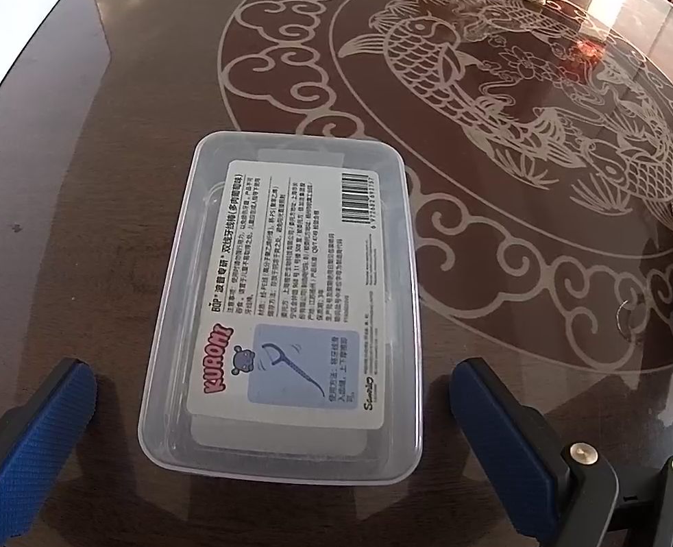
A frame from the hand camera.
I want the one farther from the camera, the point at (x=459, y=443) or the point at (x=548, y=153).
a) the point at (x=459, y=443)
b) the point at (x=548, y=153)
b) the point at (x=548, y=153)

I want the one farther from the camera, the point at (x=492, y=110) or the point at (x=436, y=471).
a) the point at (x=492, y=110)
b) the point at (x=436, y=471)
a) the point at (x=492, y=110)

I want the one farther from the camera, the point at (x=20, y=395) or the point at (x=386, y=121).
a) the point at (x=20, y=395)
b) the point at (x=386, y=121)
b) the point at (x=386, y=121)

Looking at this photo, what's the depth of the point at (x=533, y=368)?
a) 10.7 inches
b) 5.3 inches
b) 5.3 inches

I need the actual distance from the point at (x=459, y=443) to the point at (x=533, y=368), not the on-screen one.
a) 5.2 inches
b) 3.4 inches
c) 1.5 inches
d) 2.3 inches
c) 1.5 inches

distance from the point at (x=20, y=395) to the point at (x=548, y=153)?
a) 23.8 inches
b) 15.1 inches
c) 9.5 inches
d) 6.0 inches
c) 9.5 inches

